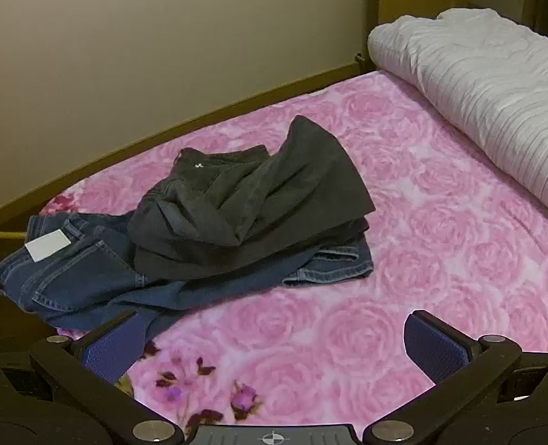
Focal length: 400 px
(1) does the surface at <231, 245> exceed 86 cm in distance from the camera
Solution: no
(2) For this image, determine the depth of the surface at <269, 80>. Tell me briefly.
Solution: Estimated at 176.4 cm.
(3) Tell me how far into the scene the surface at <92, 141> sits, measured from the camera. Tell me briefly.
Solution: About 151.9 cm from the camera.
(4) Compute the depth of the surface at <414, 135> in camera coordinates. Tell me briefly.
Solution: 85.6 cm from the camera.
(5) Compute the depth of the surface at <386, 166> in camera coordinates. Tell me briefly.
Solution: It's 79.8 cm away.
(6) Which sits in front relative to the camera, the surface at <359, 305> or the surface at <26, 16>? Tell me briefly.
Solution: Closer: the surface at <359, 305>
